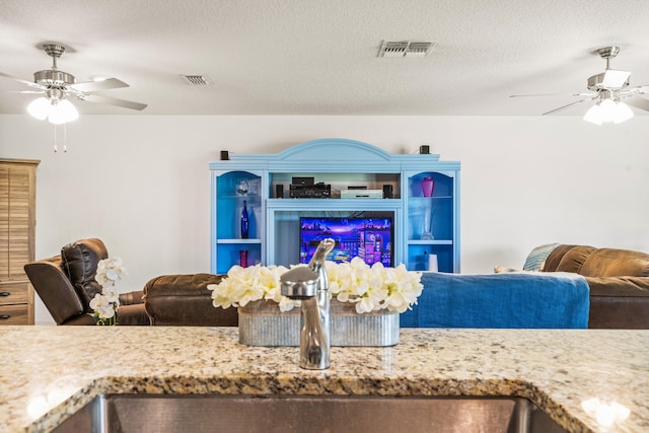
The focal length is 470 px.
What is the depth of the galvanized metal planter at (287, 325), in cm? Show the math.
Edge pixels: (238, 322), (399, 322)
True size ≈ 36.7 cm
Apparent size = 399 - 238 = 161 px
Depth = focal length · true size / apparent size = 470 · 36.7 / 161 = 107.1 cm
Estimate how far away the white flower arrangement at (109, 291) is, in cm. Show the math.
Edge pixels: (111, 257), (101, 325)
True size ≈ 26.1 cm
Apparent size = √((111 - 101)² + (325 - 257)²) = 69 px
Depth = focal length · true size / apparent size = 470 · 26.1 / 69 = 177.8 cm
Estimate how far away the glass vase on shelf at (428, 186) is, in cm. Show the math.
Edge pixels: (428, 176), (428, 197)
True size ≈ 22.3 cm
Apparent size = 197 - 176 = 21 px
Depth = focal length · true size / apparent size = 470 · 22.3 / 21 = 499.1 cm
